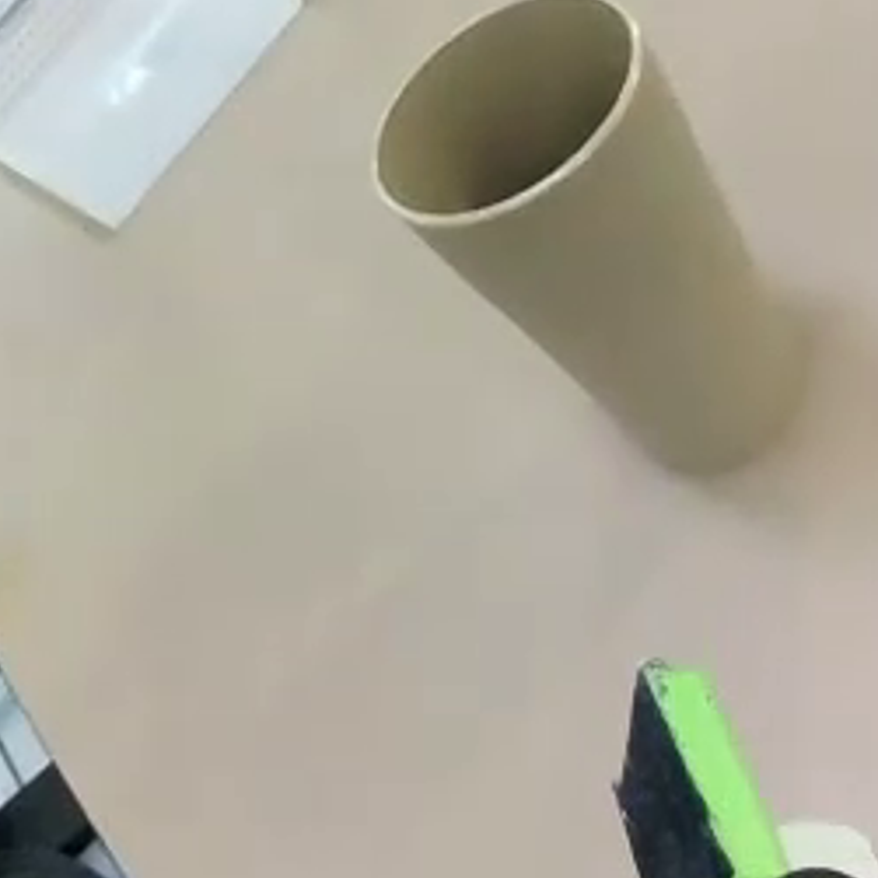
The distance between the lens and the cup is 323 mm.
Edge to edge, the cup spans 73 mm.
